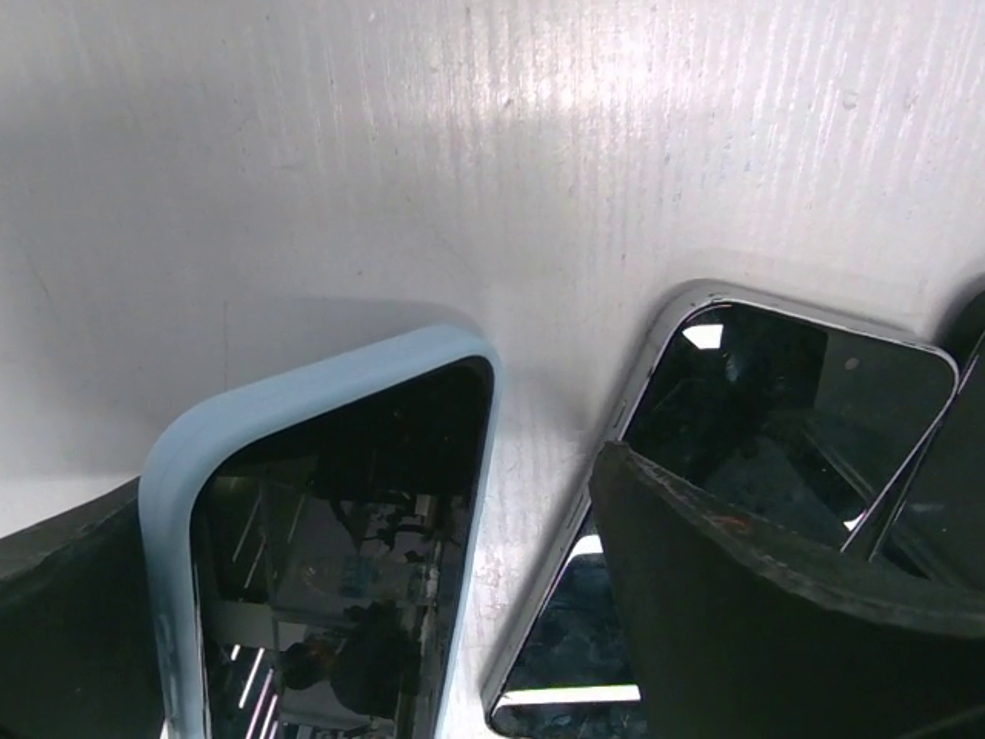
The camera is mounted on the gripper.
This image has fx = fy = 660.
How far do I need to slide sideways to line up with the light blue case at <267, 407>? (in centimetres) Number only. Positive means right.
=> -2.4
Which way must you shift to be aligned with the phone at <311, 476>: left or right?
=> left
